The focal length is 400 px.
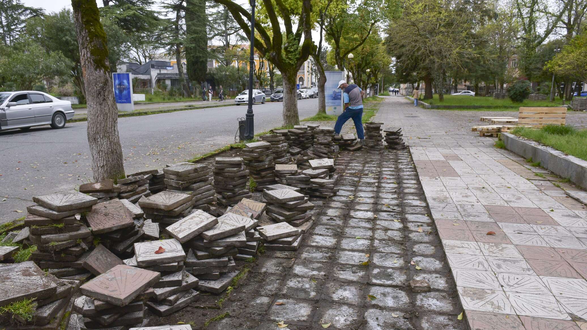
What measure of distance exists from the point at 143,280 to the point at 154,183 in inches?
120

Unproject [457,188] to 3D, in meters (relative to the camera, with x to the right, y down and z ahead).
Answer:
(2.88, 0.41, 6.99)

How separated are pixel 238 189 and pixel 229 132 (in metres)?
9.26

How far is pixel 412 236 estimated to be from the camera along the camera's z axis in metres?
4.97

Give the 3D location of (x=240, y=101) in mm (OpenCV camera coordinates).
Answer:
(-4893, -5789, 36438)

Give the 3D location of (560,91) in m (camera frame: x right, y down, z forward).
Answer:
(29.93, -8.25, 44.53)

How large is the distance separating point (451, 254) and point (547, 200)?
2979 mm

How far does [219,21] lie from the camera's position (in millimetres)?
48688

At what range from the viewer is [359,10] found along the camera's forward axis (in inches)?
882

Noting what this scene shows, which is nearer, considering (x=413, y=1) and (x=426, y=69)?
(x=413, y=1)

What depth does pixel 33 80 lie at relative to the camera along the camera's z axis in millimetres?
23453

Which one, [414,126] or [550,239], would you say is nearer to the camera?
[550,239]

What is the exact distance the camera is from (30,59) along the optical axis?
73.3ft

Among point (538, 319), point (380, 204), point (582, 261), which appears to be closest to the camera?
point (538, 319)

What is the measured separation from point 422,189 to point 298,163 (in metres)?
2.55

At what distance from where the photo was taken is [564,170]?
7.47 metres

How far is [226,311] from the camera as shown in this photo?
340 cm

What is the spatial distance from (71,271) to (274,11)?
1167cm

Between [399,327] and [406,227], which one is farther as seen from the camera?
[406,227]

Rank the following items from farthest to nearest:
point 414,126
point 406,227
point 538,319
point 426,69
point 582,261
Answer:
1. point 426,69
2. point 414,126
3. point 406,227
4. point 582,261
5. point 538,319

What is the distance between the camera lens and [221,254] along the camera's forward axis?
390cm

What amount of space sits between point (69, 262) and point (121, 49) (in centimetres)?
3165

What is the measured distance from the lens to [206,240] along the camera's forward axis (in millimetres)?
3898
